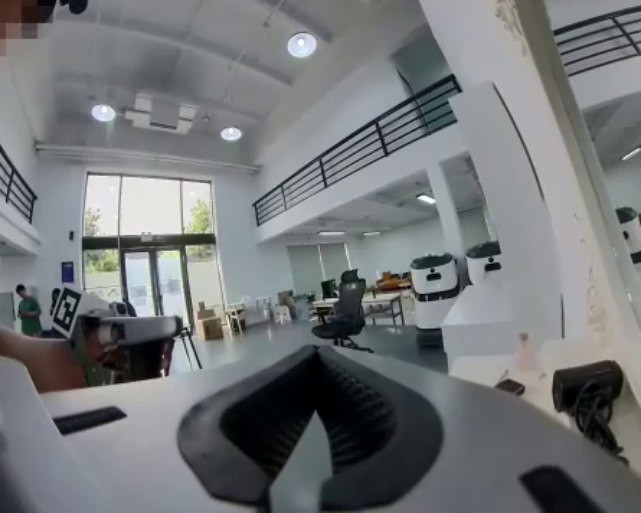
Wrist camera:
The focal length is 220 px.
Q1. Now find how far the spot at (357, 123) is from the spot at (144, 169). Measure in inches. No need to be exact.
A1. 218

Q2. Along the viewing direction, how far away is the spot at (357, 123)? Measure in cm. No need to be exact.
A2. 386

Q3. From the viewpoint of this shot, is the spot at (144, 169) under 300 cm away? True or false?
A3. false

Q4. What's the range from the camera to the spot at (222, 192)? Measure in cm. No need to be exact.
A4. 591

